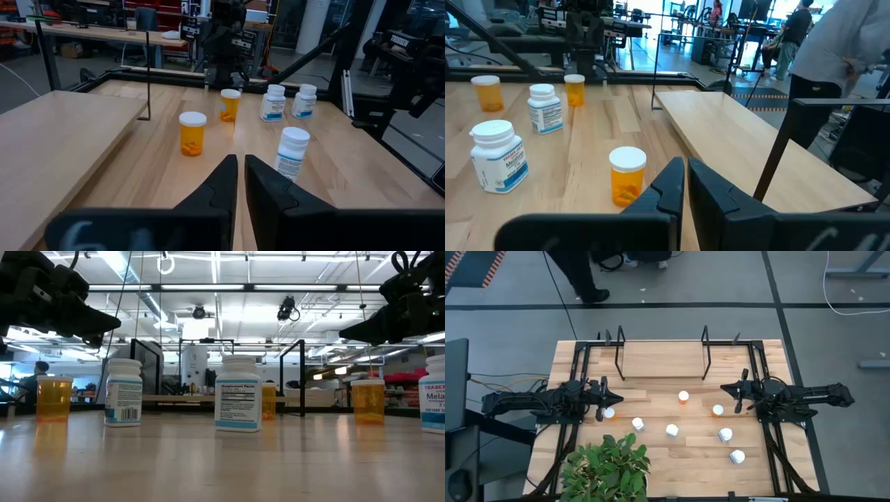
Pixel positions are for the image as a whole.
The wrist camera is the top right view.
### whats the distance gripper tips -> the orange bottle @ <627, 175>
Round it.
17 cm

